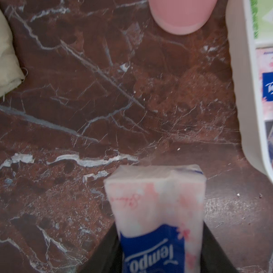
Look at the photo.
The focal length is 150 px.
1. Is the storage box @ (246, 118) in excess of 0.1m from the lens?
Yes.
2. Check whether pixel (204, 95) lies at a greater depth than pixel (188, 248).
Yes.
3. what is distance between the storage box @ (246, 118) and pixel (204, 95)
0.059m.
4. camera to pixel (114, 55) distance pls
0.207m.
5. Distance of pixel (262, 118) from the lens?
0.121m.
6. Distance of pixel (204, 128) from the lens?
0.191m.
7. I want to know how far pixel (28, 136) is from the camera.
0.235m.
